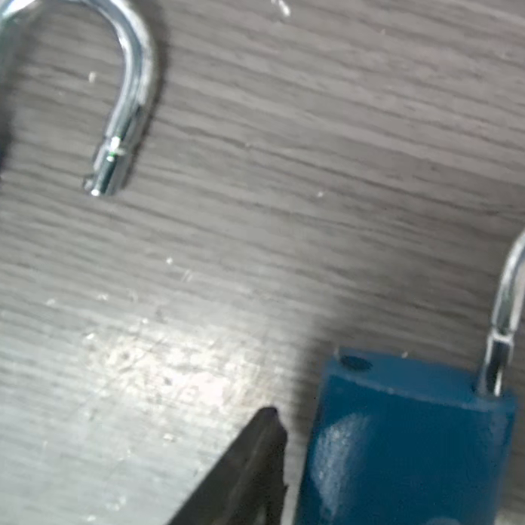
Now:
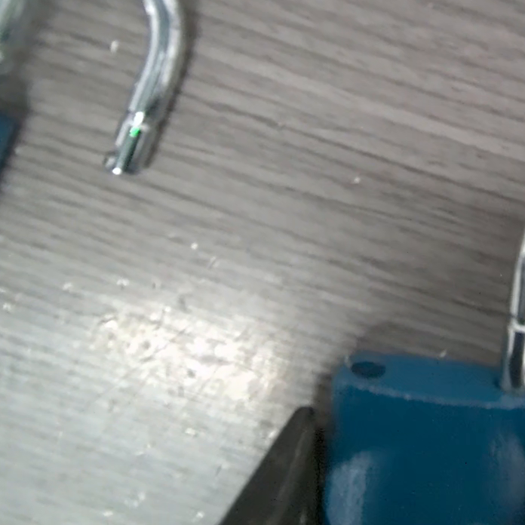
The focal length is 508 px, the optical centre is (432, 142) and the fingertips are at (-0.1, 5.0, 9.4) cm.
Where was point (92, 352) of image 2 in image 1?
[74, 364]
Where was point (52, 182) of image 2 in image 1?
[35, 205]
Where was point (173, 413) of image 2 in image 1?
[151, 420]
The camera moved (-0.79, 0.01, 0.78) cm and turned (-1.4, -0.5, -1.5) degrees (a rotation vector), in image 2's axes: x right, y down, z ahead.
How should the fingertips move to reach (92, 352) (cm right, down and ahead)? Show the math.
Match in image 1: (74, 364)
Lens distortion: small
Corrected for the turn = (74, 364) rotated by (1.4, 0.5, 1.5) degrees = (79, 339)
Disparity in x = 79 − 92 = -13 px
Pixels from centre = 79 − 432 = -353 px
Depth = (focal length × move right − pixels from centre × move ahead) ÷ disparity = (508 × (-0.79) − (-353) × 0.78) ÷ (-13) = (-401.32 − (-275.34)) ÷ (-13) = -125.98 ÷ (-13) = 9.7 cm
Right of the camera ≈ -6.5 cm
Down from the camera ≈ 3.7 cm
Offset = (right, down, depth) − fingertips = (-6.5, 3.7, 9.7) − (-0.1, 5.0, 9.4) = (-6.4, -1.3, 0.3) cm
Between the fingers? no
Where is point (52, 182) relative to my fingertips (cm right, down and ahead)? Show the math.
Match in image 1: (35, 205)
Lens distortion: small
Corrected for the turn = (35, 205) rotated by (1.4, 0.5, 1.5) degrees = (42, 182)
Disparity in x = 42 − 52 = -10 px
Pixels from centre = 42 − 432 = -390 px
Depth = (focal length × move right − pixels from centre × move ahead) ÷ disparity = (508 × (-0.79) − (-390) × 0.78) ÷ (-10) = (-401.32 − (-304.2)) ÷ (-10) = -97.12 ÷ (-10) = 9.7 cm
Right of the camera = (x − centre x) × depth ÷ focal length = (52 − 432) × 9.7 ÷ 508 = -7.3 cm
Down from the camera = (y − centre y) × depth ÷ focal length = (182 − 142) × 9.7 ÷ 508 = 0.8 cm
Offset = (right, down, depth) − fingertips = (-7.3, 0.8, 9.7) − (-0.1, 5.0, 9.4) = (-7.2, -4.2, 0.3) cm
Between the fingers? no
